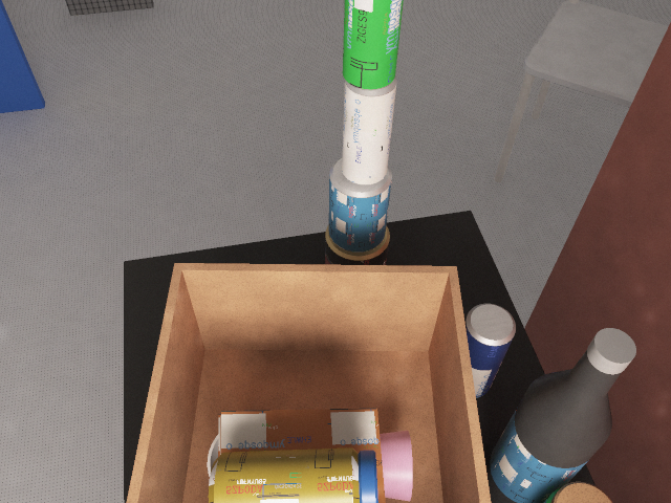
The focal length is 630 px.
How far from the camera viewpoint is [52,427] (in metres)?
1.579

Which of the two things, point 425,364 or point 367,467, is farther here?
point 425,364

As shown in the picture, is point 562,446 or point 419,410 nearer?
point 562,446

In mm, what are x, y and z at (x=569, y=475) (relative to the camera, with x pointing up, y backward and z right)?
(-206, -580, 215)

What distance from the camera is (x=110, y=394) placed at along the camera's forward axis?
1636mm

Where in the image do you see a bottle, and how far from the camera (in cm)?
(557, 427), 52.8 cm

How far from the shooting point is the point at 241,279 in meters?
0.678

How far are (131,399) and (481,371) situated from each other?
0.412 m

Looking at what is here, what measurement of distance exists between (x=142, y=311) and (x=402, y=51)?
6.712 feet

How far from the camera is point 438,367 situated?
2.370 ft

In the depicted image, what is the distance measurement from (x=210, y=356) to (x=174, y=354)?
15.5 cm

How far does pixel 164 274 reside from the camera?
872mm

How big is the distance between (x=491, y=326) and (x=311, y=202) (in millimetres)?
1436

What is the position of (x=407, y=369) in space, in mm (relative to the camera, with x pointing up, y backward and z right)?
(-146, -783, 89)

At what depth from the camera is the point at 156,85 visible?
2433 millimetres

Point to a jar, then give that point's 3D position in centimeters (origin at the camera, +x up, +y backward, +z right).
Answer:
[295, 484], at (-18.9, -51.3, -3.3)

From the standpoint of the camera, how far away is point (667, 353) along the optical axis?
86.7 centimetres

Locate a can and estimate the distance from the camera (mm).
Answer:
(367, 133), 667 mm

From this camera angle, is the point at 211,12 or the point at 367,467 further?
the point at 211,12

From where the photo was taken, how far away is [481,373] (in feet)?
2.327
